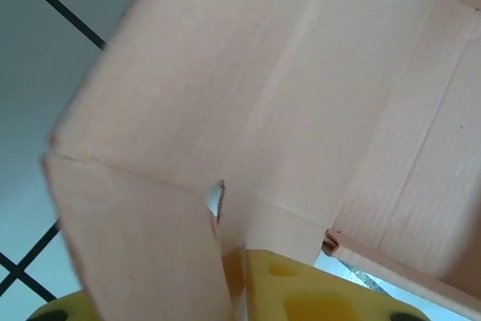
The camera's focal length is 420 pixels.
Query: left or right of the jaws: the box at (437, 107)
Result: Right.
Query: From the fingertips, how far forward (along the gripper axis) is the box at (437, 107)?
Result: Around 0.128 m.
